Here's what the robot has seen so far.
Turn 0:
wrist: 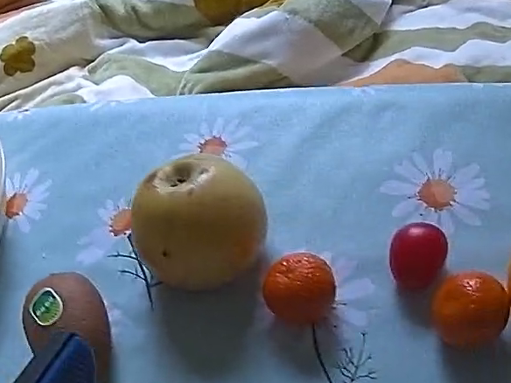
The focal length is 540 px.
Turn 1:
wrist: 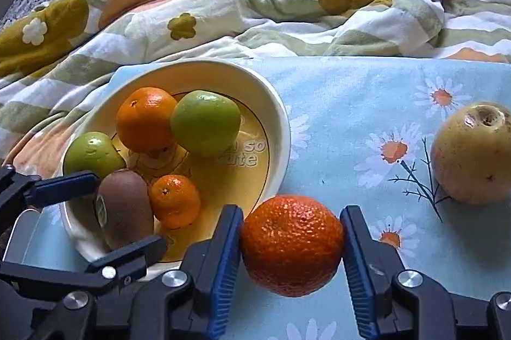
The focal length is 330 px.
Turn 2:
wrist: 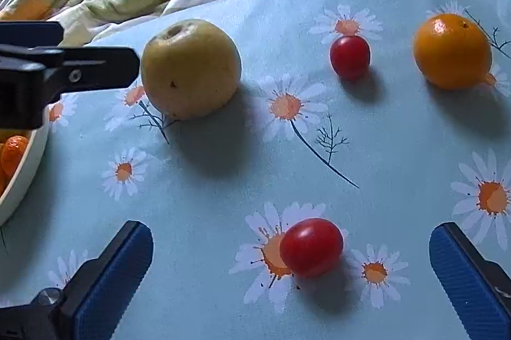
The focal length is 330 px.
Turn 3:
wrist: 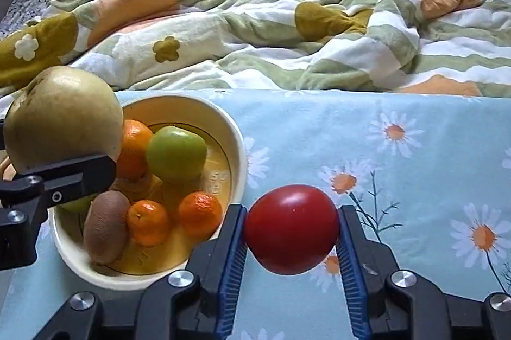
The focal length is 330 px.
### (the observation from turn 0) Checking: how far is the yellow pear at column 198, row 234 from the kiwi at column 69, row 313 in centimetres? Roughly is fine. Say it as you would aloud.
Eight centimetres.

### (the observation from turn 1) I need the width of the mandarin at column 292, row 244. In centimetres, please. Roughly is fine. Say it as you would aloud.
Three centimetres.

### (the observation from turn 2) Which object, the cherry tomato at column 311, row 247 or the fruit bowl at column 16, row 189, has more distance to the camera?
The fruit bowl.

